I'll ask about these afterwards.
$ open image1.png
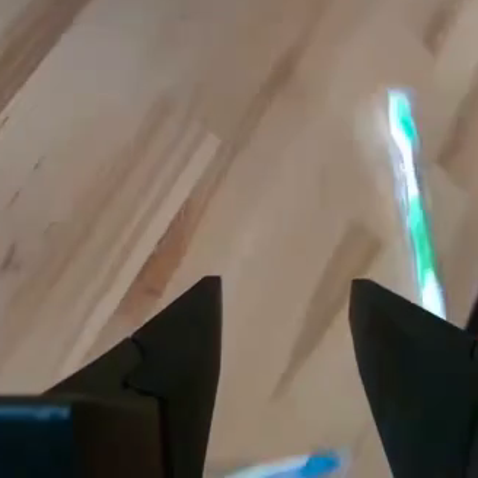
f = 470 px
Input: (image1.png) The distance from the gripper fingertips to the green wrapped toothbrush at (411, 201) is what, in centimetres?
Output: 22.4 centimetres
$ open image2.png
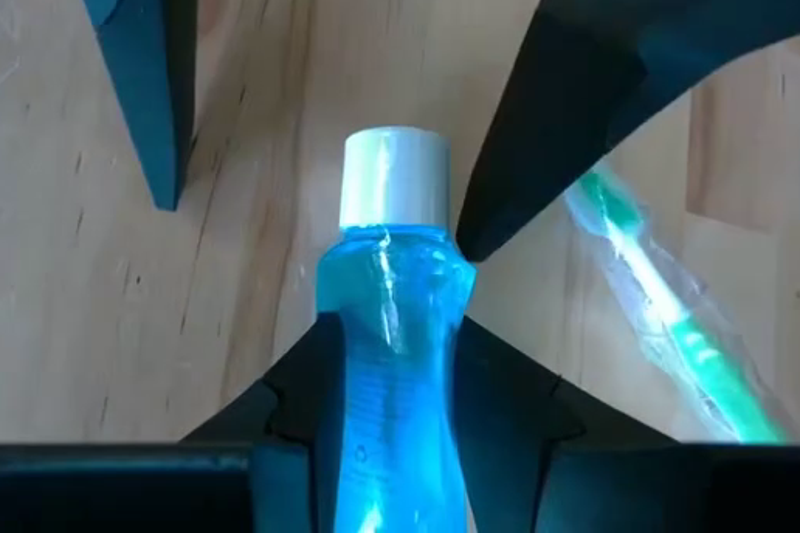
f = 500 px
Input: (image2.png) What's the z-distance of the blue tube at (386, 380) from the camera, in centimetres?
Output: 9.1 centimetres
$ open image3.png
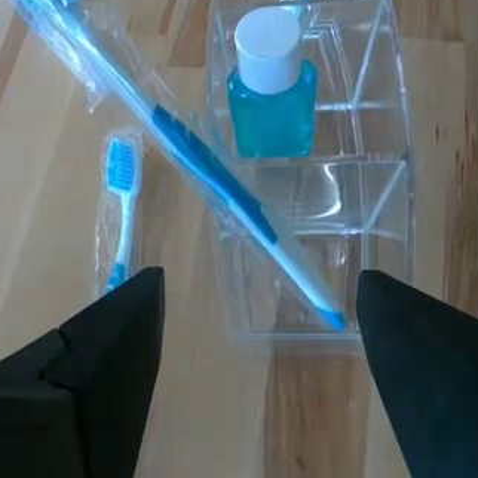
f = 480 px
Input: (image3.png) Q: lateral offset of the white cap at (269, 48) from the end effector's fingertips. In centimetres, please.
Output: right by 0.7 centimetres
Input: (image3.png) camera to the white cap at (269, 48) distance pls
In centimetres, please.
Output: 15.8 centimetres
